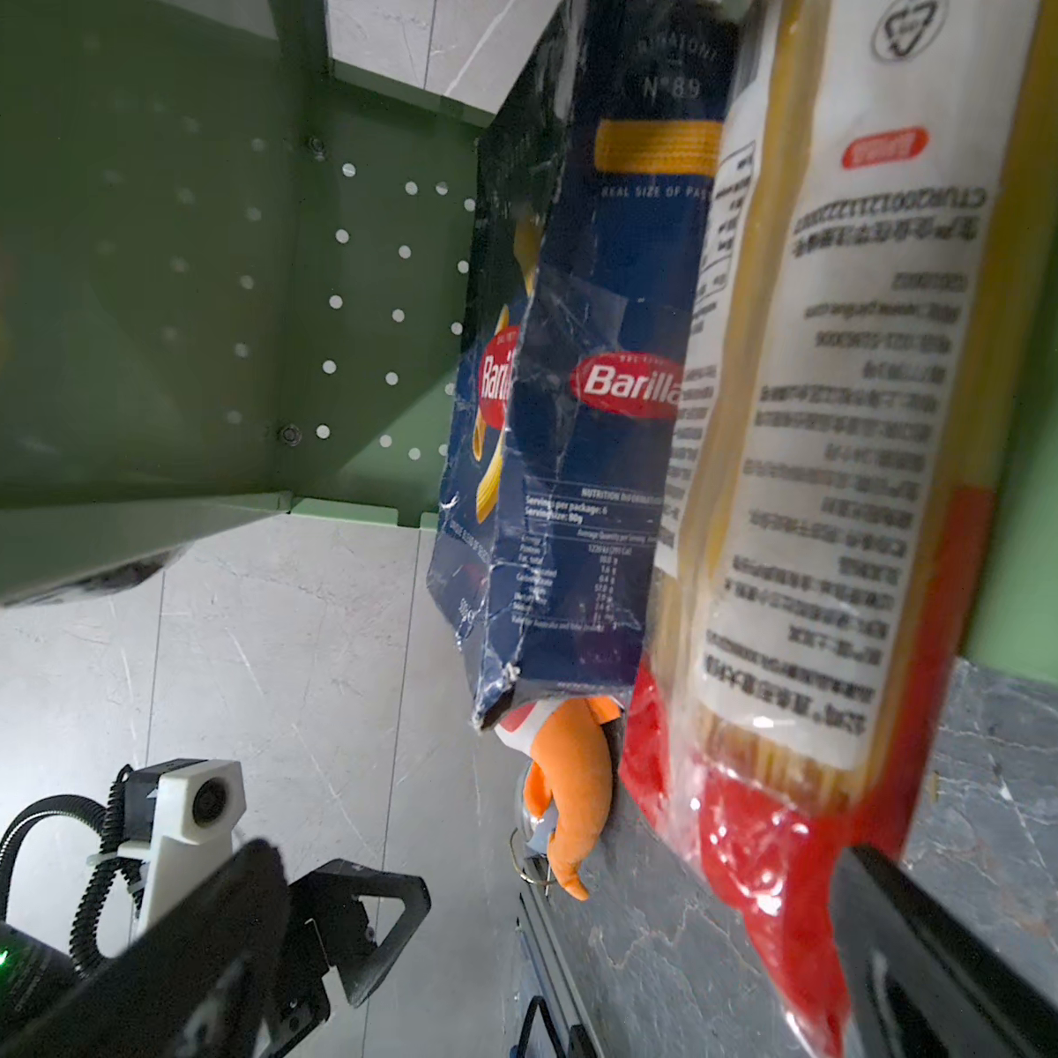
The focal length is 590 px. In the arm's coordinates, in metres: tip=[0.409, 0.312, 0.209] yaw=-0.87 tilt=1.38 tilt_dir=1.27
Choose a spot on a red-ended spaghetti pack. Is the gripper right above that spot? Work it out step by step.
Red-ended spaghetti pack: pixel (905, 108)
Where the gripper would land: (780, 866)
Error right in the image ~ 0.069 m
Error up in the image ~ 0.104 m
Image right, in the arm's axes = (cos(yaw), sin(yaw)) = (cos(-0.87), sin(-0.87)) = (0.645, -0.764)
Image up, in the arm's axes = (-sin(yaw), cos(yaw)) = (0.764, 0.645)
Move = error right * image right + error up * image up = 0.069 * (0.645, -0.764) + 0.104 * (0.764, 0.645) = (0.124, 0.014) m
New position = tip + move = (0.409, 0.312) + (0.124, 0.014) = (0.533, 0.326) m
Distance to move = sqrt(0.124**2 + 0.014**2) = 0.125 m
Lined up (within 0.02 m)? 0.125 >= 0.02, so no
